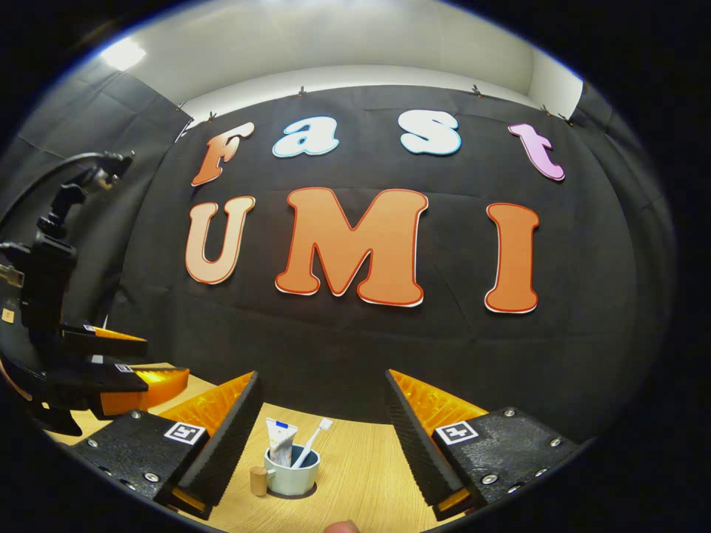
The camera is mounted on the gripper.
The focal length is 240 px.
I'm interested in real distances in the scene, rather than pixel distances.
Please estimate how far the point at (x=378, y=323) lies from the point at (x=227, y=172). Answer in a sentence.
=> The vector from the point at (x=378, y=323) to the point at (x=227, y=172) has a length of 74.8 centimetres.
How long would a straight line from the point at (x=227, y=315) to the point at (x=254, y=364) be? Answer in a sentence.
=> Taking depth into account, the point at (x=227, y=315) and the point at (x=254, y=364) are 17.4 centimetres apart.
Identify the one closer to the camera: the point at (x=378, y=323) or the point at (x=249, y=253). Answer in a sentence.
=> In this photo, of the point at (x=378, y=323) and the point at (x=249, y=253), the one closer to the camera is the point at (x=378, y=323).
